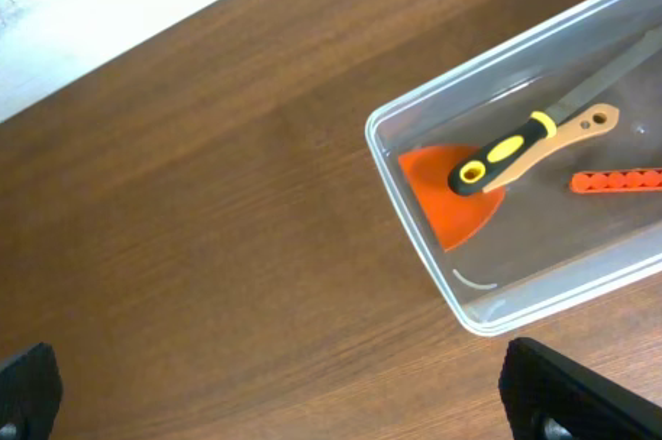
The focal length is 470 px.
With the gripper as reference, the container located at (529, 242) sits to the right.
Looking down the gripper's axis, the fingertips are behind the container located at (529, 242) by 286 mm.
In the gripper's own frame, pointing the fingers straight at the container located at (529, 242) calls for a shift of 218 mm right and 145 mm down.
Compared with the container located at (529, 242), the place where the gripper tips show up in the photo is lower.
